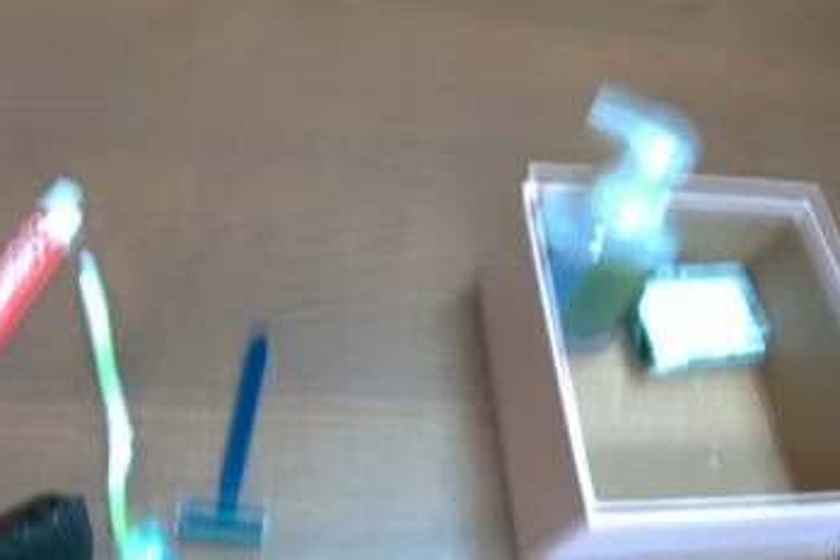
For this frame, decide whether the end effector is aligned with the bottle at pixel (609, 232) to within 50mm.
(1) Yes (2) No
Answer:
2
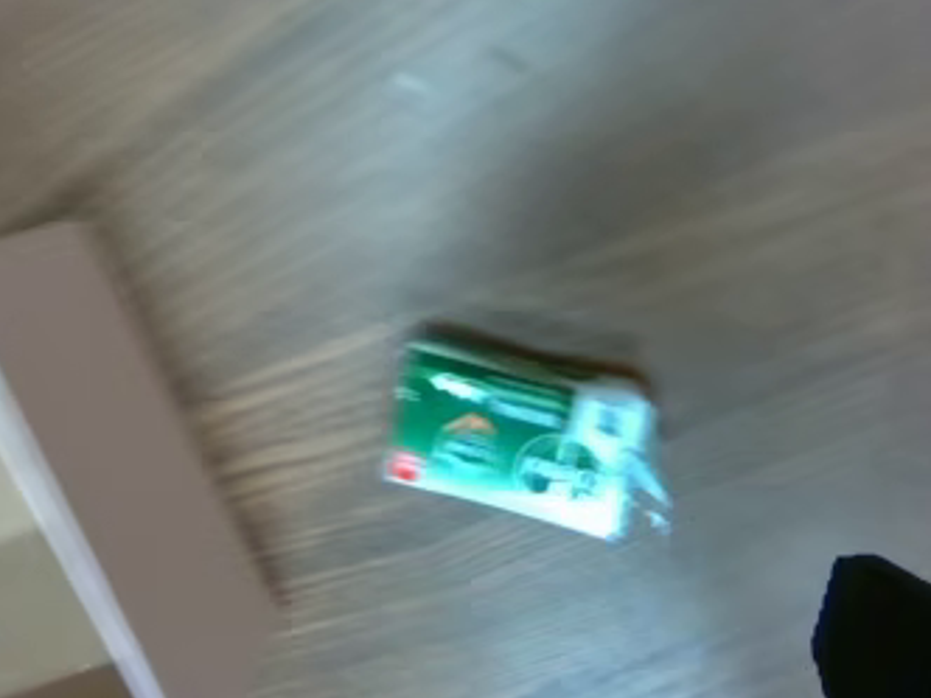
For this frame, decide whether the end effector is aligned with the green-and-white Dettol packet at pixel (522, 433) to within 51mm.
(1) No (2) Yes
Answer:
1
